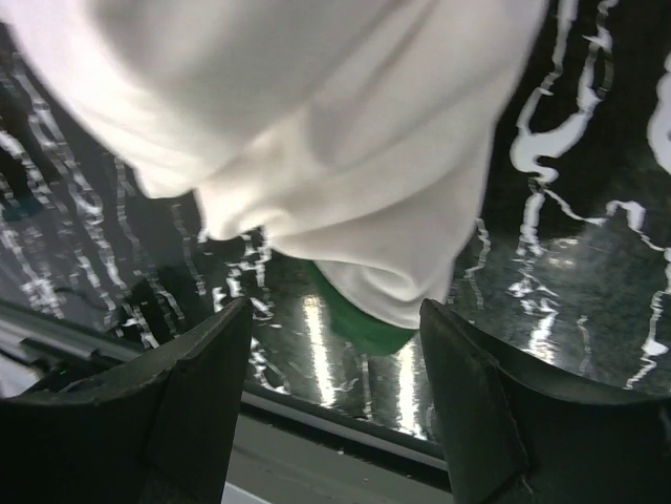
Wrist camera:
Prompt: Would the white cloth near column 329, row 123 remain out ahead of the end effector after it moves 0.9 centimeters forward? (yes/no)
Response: yes

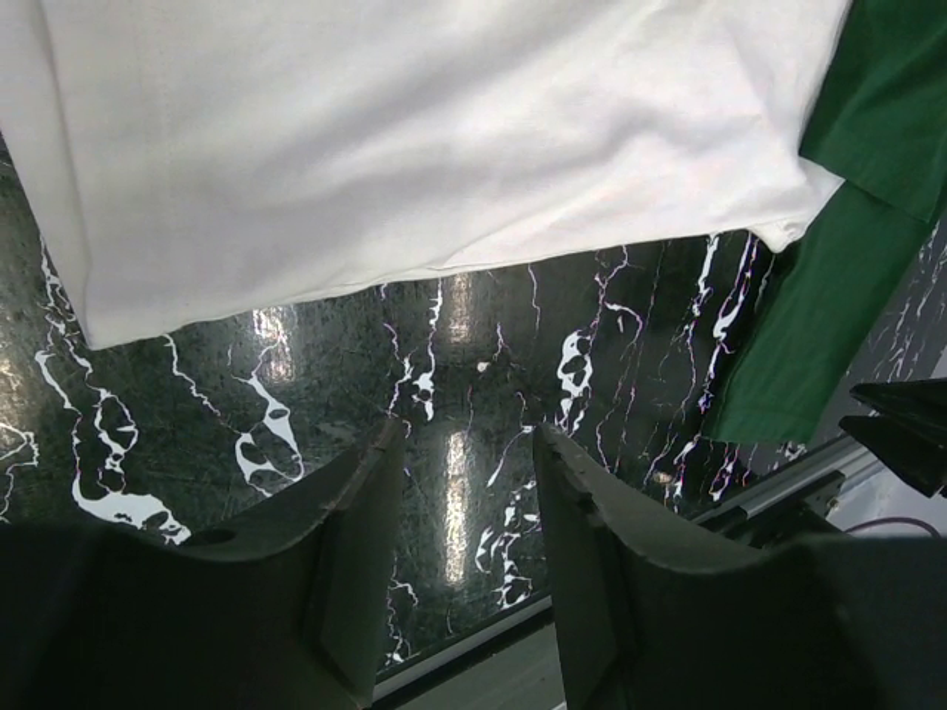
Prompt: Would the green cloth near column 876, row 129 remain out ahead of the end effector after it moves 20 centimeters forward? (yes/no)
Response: yes

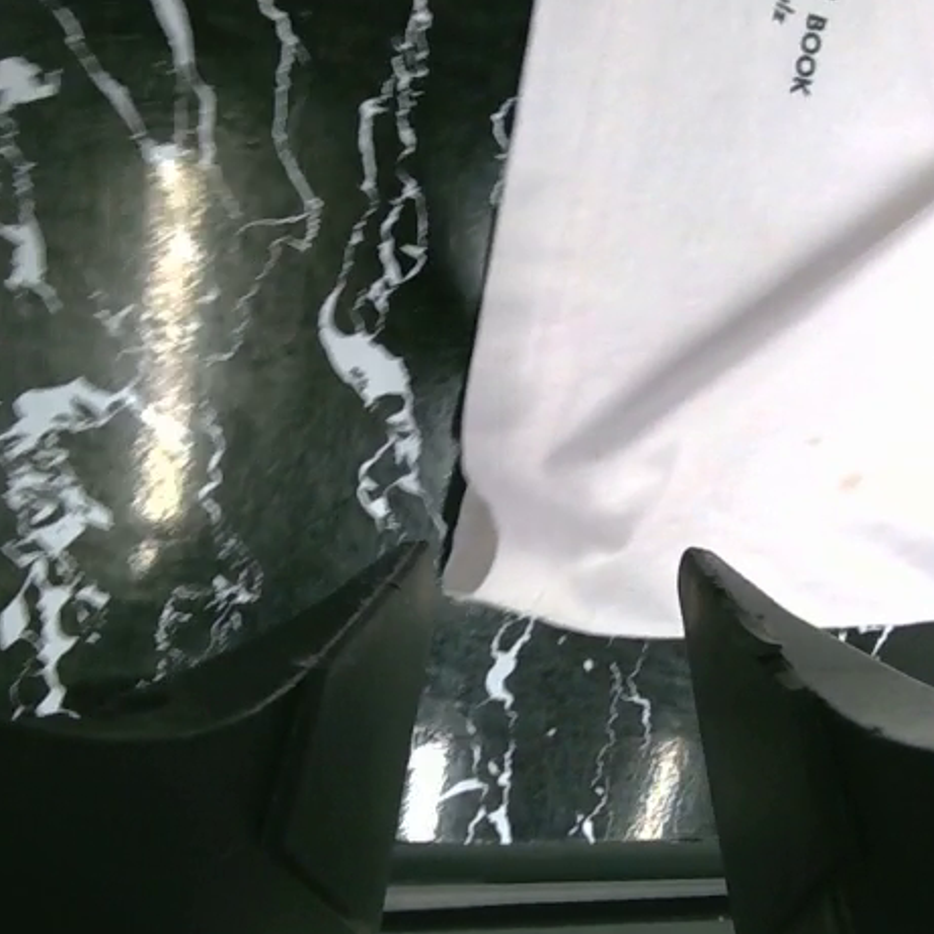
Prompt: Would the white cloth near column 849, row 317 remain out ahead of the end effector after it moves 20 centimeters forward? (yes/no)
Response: no

